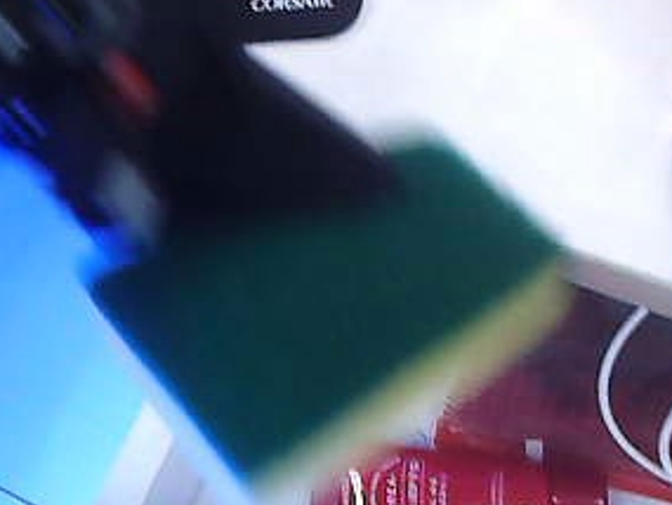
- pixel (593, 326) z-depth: 46.7 centimetres
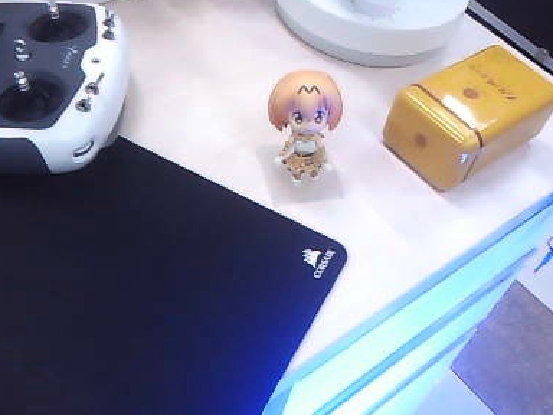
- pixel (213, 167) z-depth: 54.1 centimetres
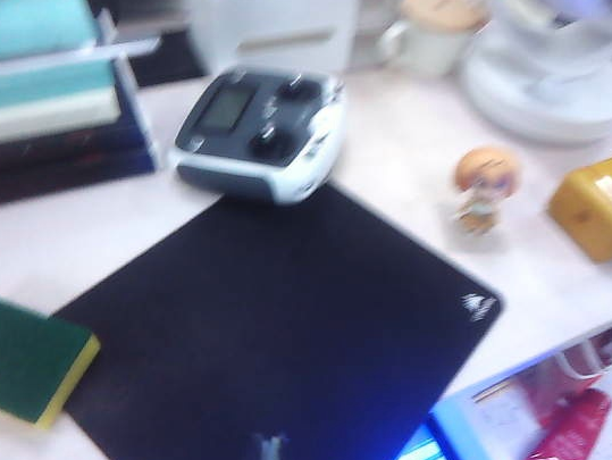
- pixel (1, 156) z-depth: 46.3 centimetres
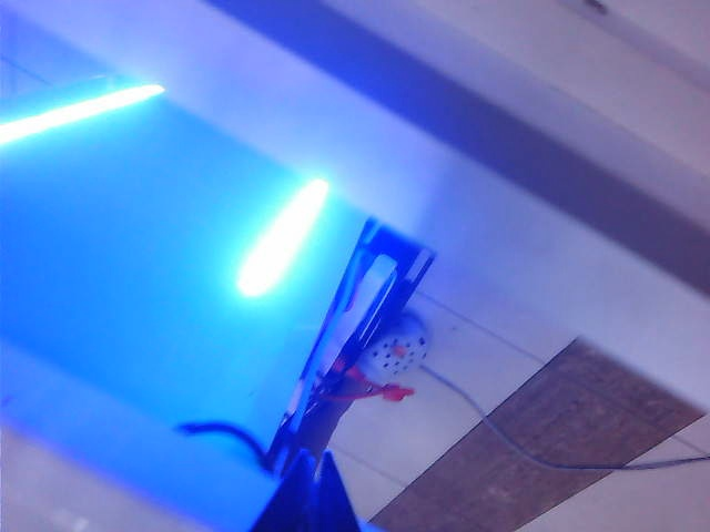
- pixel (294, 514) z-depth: 8.0 centimetres
